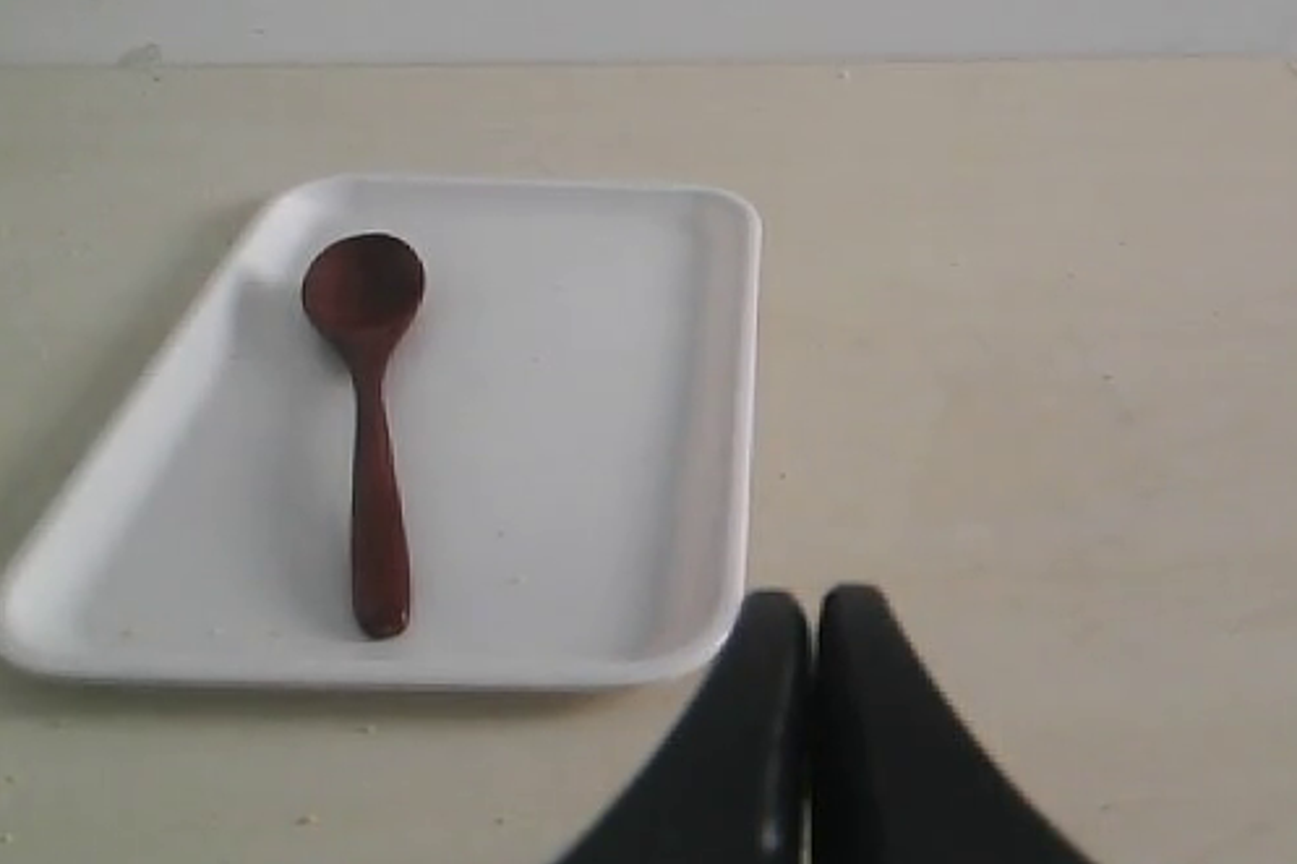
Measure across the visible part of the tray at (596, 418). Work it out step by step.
Actual size ≈ 19.7 cm
Edge pixels: (108, 425), (750, 447)
Size in the image = √((750 - 108)² + (447 - 425)²) = 642 px
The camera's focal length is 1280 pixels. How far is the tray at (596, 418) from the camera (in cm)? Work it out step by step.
Distance = focal length · actual size / size in the image = 1280 · 19.7 / 642 = 39.3 cm
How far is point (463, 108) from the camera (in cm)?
61.1
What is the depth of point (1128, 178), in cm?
58.8
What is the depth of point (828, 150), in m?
0.597
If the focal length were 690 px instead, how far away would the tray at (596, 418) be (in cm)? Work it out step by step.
Distance = focal length · actual size / size in the image = 690 · 19.7 / 642 = 21.2 cm
